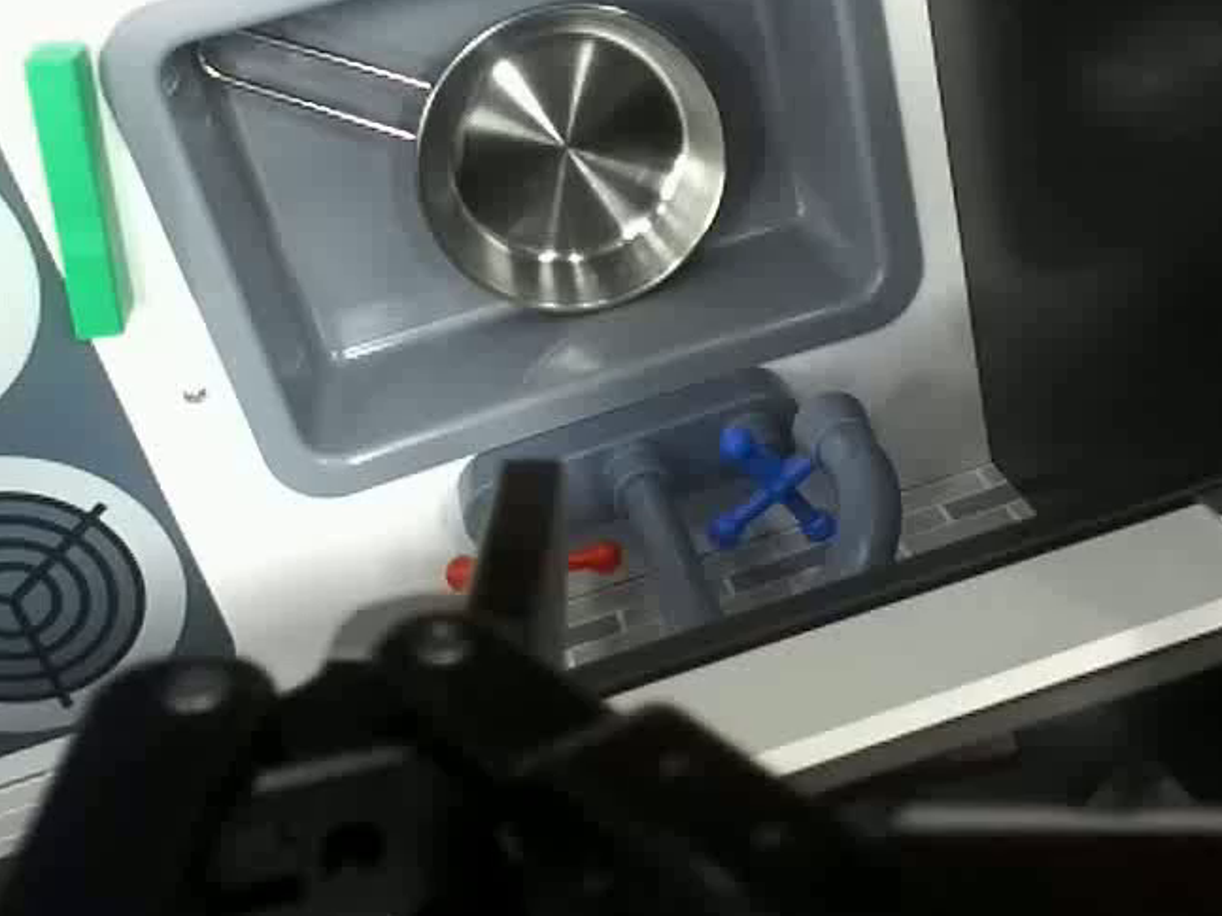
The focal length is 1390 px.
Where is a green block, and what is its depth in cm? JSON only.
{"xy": [76, 186], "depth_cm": 43.0}
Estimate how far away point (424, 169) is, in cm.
51.3
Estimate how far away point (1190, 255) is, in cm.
38.0
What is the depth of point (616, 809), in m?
0.088
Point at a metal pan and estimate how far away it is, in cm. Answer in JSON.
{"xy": [567, 152], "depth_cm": 53.0}
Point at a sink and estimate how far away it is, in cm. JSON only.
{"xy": [314, 242], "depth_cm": 53.1}
